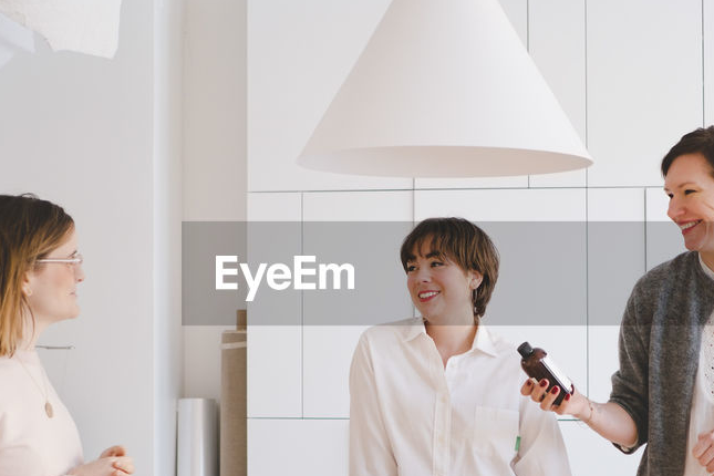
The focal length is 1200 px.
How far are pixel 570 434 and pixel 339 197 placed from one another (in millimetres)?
1066

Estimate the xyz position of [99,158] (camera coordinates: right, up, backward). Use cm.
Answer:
(-86, 26, -404)

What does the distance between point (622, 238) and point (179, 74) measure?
5.46 ft

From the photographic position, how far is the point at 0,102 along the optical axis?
13.5 ft

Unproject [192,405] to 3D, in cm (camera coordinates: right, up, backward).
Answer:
(-56, -57, -407)

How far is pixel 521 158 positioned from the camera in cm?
206

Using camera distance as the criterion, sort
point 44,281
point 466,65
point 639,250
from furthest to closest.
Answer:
point 639,250, point 44,281, point 466,65

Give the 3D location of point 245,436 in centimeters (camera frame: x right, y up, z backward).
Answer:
(-38, -67, -405)

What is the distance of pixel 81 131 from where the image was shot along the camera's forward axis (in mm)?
4055

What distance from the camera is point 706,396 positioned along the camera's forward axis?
2.27m

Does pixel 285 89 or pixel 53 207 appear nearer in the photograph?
pixel 53 207

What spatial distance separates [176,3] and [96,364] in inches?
50.8

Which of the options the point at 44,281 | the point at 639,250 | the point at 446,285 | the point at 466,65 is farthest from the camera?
the point at 639,250

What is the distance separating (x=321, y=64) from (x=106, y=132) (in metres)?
0.76

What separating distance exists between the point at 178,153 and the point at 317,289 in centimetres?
80

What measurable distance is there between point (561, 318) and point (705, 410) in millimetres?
1535

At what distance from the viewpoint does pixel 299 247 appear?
392 cm

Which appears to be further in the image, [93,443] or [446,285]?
[93,443]

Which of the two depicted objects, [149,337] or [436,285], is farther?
[149,337]

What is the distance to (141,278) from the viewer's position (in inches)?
158

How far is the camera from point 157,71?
4.05 meters

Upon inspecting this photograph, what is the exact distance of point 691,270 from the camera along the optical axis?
241cm

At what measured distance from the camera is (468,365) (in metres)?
2.41
